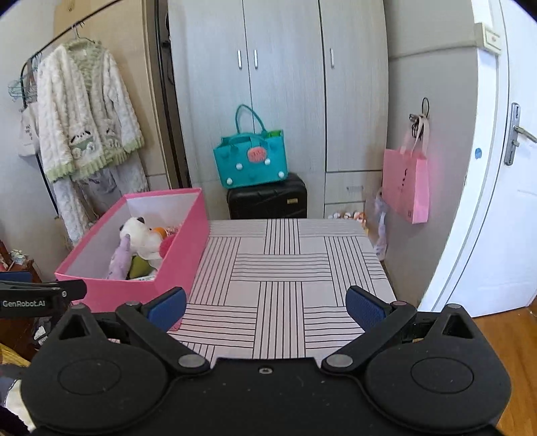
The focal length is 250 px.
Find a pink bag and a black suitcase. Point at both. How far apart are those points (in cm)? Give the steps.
Pink bag: at (406, 181), depth ≈ 88.9 cm
Black suitcase: at (269, 198), depth ≈ 107.0 cm
Gap in the image plane ≈ 56.2 cm
Depth gap = 107.0 − 88.9 = 18.1 cm
Straight-line distance = √(gap in the image plane² + depth gap²) = √(56.2² + 18.1²) = 59.0 cm
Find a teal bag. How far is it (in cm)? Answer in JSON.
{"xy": [252, 161], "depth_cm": 101.0}
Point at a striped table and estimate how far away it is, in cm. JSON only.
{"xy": [285, 268], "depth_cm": 45.4}
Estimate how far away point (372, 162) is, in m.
1.229
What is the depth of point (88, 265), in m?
0.378
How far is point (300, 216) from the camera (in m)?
1.134
